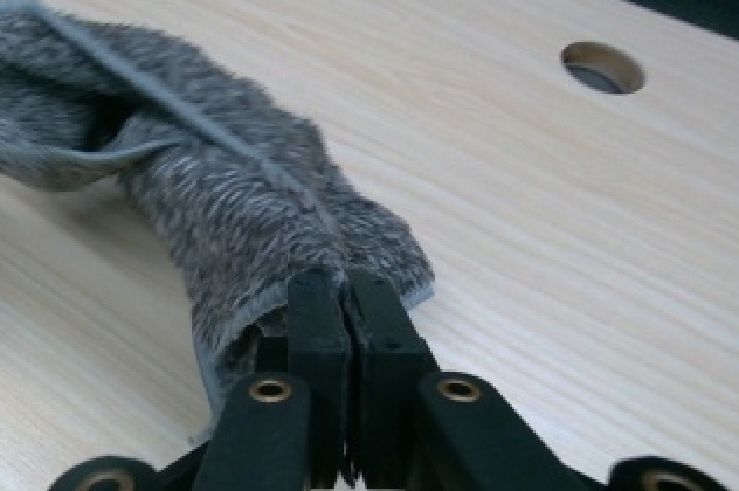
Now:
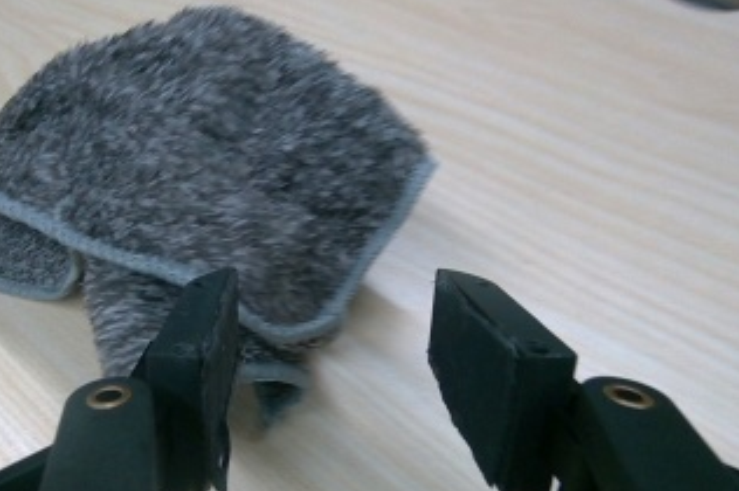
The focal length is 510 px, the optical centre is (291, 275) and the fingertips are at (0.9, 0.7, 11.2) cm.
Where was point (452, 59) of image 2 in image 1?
[388, 126]
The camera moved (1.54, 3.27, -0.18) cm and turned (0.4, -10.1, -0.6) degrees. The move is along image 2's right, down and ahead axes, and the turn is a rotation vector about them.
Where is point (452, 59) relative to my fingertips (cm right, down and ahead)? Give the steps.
Match in image 1: (388, 126)
Lens distortion: small
Without the rotation = (388, 126) rotated by (-0.4, 10.1, 0.6) degrees = (487, 124)
Shift in y = 124 - 59 = 65 px
Pixels from centre = 124 - 275 = -151 px
Depth = (focal length × move down - pixels from centre × move ahead) / shift = (510 × 3.27 - (-151) × (-0.18)) / 65 = (1667.7 - 27.18) / 65 = 1640.52 / 65 = 25.2 cm
Right of the camera = (x - centre x) × depth / focal length = (452 - 291) × 25.2 / 510 = 8.0 cm
Down from the camera = (y - centre y) × depth / focal length = (59 - 275) × 25.2 / 510 = -10.7 cm
From the fingertips = (right, down, depth) - fingertips = (8.0, -10.7, 25.2) - (0.9, 0.7, 11.2) = (7.1, -11.4, 14.0) cm
Between the fingers? no
